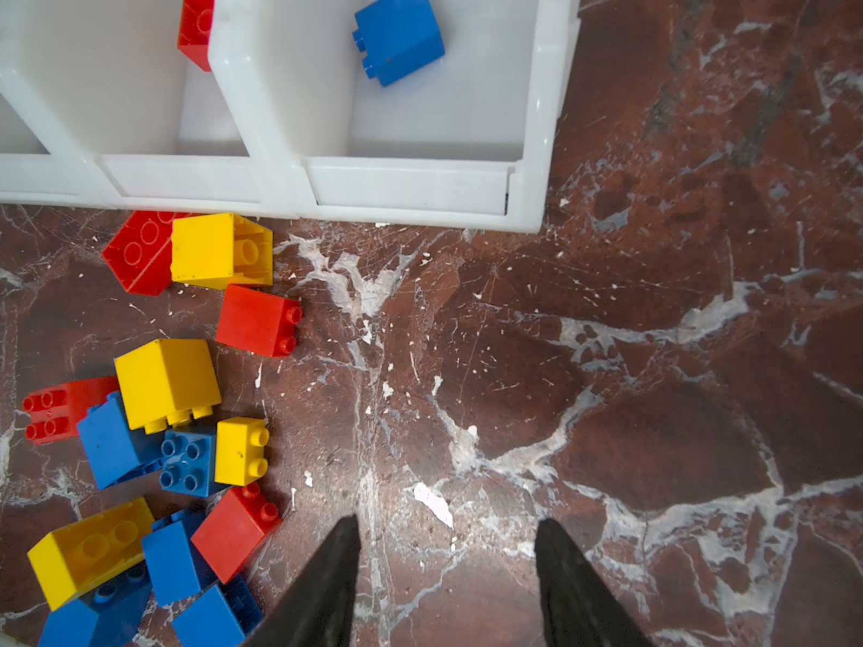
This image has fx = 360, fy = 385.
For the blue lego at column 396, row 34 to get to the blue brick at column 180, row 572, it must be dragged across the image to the left.
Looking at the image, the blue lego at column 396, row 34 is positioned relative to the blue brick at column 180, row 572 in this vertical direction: up.
